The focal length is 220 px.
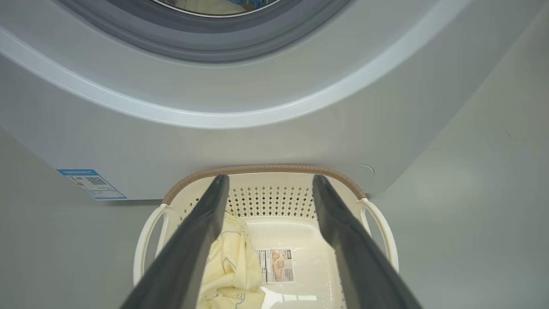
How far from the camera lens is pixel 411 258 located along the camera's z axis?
0.408 meters

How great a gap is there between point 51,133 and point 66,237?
257 millimetres

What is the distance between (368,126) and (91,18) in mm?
319

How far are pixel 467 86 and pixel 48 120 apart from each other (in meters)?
0.496

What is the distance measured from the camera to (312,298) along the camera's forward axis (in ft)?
1.170

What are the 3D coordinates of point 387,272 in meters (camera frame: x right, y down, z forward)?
(0.032, 0.033, 0.061)

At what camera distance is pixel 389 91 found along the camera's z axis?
24.2cm

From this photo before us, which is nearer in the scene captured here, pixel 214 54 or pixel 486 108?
pixel 214 54

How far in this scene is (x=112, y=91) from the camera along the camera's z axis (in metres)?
0.239

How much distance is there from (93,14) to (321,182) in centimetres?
24.0

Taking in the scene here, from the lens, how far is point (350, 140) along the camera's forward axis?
1.018 feet

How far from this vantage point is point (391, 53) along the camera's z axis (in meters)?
0.217

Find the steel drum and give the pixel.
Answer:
[208,1]

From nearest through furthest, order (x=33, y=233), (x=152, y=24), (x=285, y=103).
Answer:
(x=152, y=24) < (x=285, y=103) < (x=33, y=233)

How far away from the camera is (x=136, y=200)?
446mm

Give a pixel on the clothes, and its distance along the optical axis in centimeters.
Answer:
(228, 270), 30.5 centimeters

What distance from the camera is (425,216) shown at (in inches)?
18.19

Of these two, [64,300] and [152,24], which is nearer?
[152,24]

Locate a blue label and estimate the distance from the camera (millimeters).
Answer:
(92, 184), 368 millimeters

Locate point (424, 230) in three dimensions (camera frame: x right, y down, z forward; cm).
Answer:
(30.5, 15.6, 44.2)
